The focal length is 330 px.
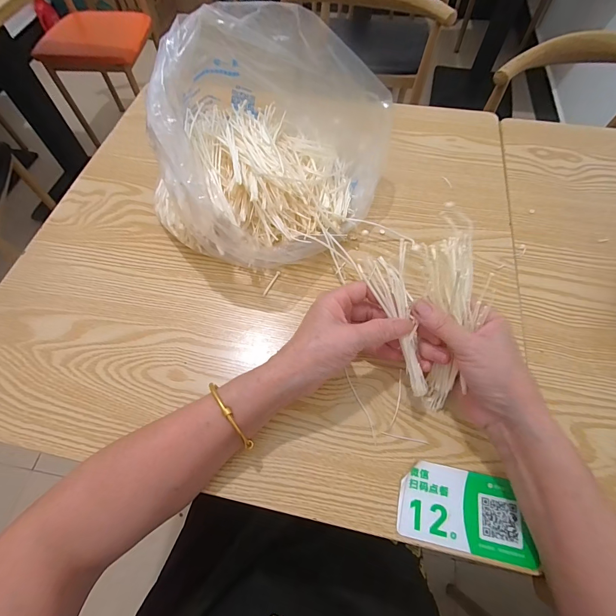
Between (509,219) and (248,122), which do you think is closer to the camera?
(248,122)

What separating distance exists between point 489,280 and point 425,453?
0.209 metres

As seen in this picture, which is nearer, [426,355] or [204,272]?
[426,355]

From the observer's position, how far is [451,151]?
1.621 ft

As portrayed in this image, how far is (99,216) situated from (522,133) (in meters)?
0.619

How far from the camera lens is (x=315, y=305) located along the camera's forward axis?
0.991 feet

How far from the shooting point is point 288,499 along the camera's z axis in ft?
0.931

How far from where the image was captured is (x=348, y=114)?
1.397ft

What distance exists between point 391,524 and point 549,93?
197.5cm

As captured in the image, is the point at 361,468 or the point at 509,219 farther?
the point at 509,219

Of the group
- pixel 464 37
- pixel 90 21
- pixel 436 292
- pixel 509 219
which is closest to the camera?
pixel 436 292

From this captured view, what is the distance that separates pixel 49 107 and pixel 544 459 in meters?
1.595

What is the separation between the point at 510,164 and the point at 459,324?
1.067 ft

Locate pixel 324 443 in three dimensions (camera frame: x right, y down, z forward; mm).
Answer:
(15, 124, 306)

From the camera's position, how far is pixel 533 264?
1.308 feet

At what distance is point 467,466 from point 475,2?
2244 mm

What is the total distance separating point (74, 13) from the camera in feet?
4.366

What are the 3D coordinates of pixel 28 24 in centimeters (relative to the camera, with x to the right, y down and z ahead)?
(-145.2, -147.1, 169.0)

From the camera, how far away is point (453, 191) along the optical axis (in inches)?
17.93

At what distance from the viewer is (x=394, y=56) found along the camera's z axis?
175.5 centimetres

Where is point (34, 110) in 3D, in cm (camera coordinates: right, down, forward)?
(-92.9, -67.0, 110.2)

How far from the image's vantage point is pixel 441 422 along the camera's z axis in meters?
0.315

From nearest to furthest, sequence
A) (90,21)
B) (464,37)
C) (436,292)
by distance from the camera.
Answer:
(436,292)
(90,21)
(464,37)
